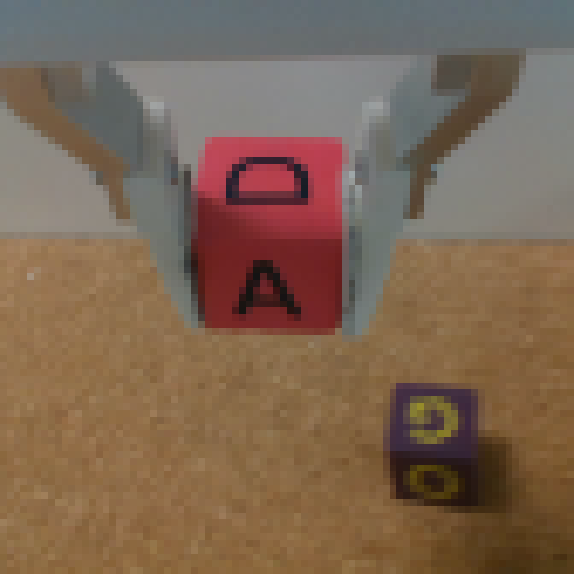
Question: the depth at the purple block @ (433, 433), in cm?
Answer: 27.9 cm.

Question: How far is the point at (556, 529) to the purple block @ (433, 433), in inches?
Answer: 2.3 in.

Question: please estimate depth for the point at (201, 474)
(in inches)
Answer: 12.4 in.

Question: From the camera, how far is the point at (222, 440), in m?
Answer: 0.326 m.

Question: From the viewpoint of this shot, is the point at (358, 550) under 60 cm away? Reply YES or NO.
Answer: YES.

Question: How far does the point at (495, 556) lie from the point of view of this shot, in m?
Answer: 0.271 m.

